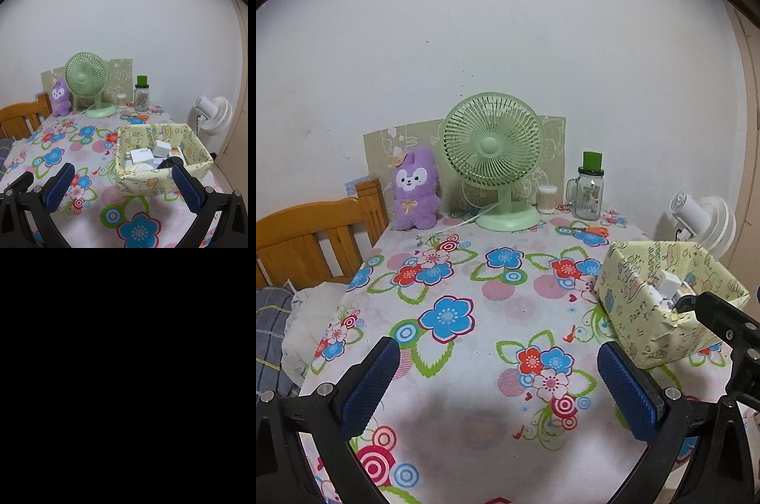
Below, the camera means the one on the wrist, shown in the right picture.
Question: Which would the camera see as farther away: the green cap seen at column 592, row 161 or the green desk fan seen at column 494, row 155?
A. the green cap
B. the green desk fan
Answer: A. the green cap

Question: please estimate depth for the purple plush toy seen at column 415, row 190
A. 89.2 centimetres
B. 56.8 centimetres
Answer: B. 56.8 centimetres

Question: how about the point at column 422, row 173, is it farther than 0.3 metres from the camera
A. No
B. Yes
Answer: B. Yes

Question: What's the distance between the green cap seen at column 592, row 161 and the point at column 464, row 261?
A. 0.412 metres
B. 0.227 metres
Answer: A. 0.412 metres

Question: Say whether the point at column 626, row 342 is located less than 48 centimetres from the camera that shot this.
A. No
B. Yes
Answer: B. Yes

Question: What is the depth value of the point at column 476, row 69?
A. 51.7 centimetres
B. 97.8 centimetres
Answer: A. 51.7 centimetres

